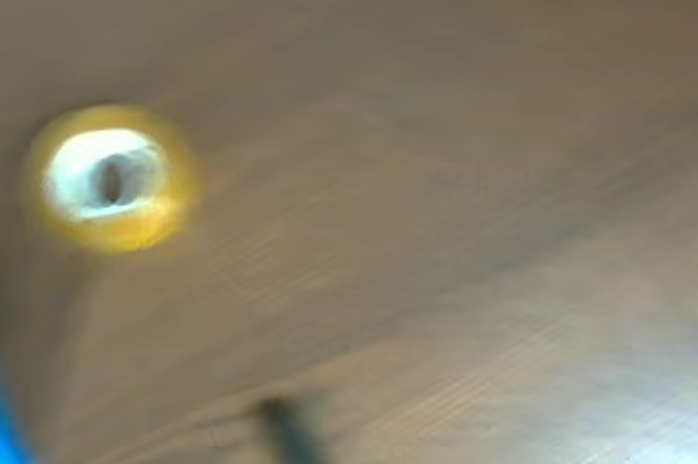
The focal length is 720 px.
How far away from the viewer does the tape roll sit?
=> About 296 mm.
What's the grasp width for the tape roll?
=> I'd put it at 71 mm.
